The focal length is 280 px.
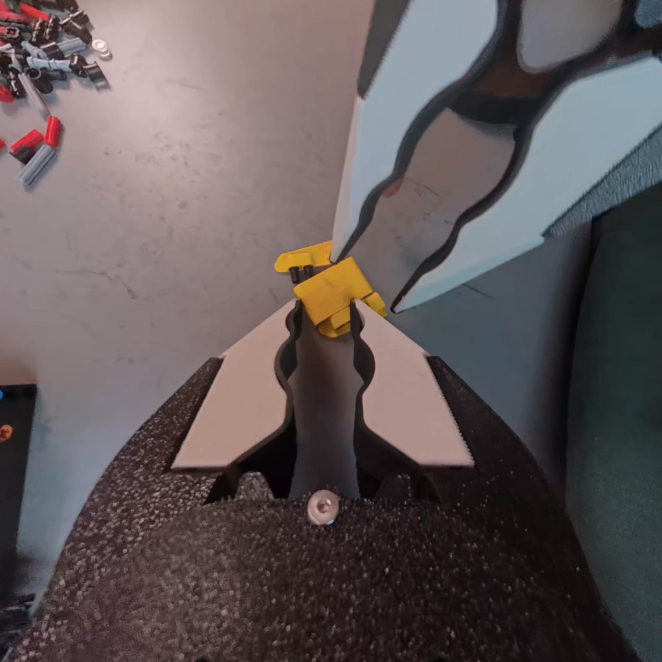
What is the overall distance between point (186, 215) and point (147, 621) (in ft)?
0.546

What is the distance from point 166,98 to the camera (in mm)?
164

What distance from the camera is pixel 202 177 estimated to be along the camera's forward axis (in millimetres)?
160

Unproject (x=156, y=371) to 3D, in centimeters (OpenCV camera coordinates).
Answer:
(-8.9, 2.1, 14.1)

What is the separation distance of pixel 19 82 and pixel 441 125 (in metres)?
0.247

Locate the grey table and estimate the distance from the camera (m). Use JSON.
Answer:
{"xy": [179, 214], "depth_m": 0.155}

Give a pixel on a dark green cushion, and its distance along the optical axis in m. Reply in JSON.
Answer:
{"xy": [616, 394], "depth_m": 0.143}

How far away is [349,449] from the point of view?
0.490 feet

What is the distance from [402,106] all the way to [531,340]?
157mm

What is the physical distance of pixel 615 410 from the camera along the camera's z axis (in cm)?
14.1

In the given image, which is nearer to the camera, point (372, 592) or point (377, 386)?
point (372, 592)

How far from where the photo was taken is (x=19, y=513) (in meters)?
0.121

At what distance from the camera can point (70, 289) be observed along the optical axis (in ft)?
0.461

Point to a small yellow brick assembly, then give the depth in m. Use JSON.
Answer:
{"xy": [331, 292], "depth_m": 0.145}

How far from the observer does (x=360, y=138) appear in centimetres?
9.9

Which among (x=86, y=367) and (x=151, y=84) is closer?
(x=86, y=367)

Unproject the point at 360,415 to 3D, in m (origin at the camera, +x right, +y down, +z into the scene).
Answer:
(0.008, 0.023, 0.076)

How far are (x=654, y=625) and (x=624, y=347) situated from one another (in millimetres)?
119

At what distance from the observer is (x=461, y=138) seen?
0.630 ft

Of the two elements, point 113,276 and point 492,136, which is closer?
point 113,276
